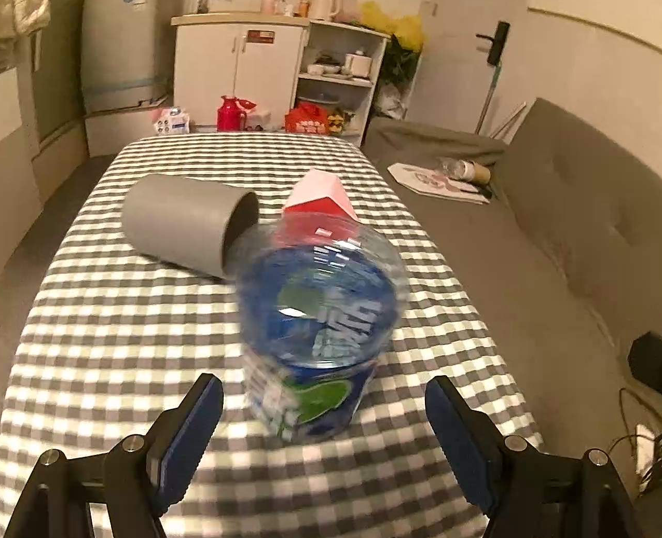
Q1. Would the checked tablecloth at pixel [127, 355] be more than 5in from the camera in this shot? (Y/N)
A1. Y

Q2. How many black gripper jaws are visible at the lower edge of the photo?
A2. Two black gripper jaws are visible.

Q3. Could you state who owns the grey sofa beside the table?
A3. The owner of the sofa cannot be determined from the photo.

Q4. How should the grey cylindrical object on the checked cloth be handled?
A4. It should be gripped gently around its sides and kept steady, as it could roll.

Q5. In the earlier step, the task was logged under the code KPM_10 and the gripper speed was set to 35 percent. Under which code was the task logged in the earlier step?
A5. The task was logged under the code KPM_10.

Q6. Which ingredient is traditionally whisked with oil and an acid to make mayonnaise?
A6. Egg yolk

Q7. Work out how far the grey cup at pixel [184, 233] is from the camera's viewpoint. Round it.
A7. About 8in

